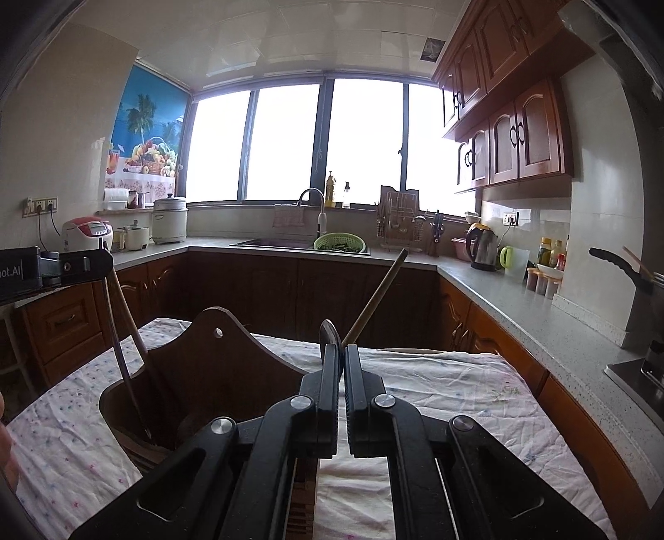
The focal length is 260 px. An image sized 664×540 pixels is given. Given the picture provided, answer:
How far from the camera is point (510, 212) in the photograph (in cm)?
132.4

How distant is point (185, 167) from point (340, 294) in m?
1.967

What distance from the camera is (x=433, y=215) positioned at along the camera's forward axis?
155.6 cm

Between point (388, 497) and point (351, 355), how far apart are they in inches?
7.56

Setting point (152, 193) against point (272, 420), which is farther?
point (152, 193)

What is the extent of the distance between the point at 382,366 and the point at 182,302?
1379mm

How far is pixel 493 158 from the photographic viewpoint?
1036 mm

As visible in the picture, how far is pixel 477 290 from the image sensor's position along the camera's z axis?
77.9 centimetres

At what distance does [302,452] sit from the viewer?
0.066 metres

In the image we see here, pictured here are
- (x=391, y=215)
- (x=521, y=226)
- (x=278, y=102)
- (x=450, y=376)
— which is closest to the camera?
(x=450, y=376)

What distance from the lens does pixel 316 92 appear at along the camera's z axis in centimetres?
172.5

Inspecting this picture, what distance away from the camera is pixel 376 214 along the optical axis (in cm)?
173.9

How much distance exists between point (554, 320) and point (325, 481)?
69.1 centimetres

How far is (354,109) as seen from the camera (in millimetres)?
1745

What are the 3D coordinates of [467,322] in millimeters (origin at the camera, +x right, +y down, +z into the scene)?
(456, 132, 807)

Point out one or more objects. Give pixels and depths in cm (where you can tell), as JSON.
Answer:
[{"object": "holder", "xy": [216, 366], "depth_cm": 15.0}, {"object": "chopstick", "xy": [124, 366]}, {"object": "metal spoon", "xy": [329, 332], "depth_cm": 13.3}, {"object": "flowered cloth", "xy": [436, 386], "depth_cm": 36.4}, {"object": "kettle", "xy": [481, 245], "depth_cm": 122.3}]

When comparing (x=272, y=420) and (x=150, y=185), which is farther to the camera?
(x=150, y=185)

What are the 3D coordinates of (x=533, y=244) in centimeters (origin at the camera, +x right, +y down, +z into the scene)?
(106.5, -22.1, 107.8)
